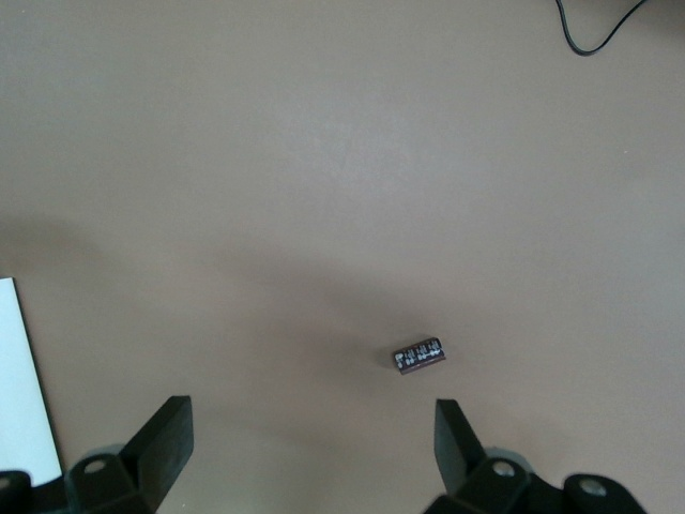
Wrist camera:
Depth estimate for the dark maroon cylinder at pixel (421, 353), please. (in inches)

21 inches

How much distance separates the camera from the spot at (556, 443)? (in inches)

22 inches

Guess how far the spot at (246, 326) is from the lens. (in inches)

22 inches

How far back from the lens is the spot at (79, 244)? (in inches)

21 inches

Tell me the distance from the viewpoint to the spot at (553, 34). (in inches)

20 inches

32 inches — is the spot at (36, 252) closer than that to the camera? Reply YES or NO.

YES

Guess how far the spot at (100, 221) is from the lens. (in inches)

21 inches

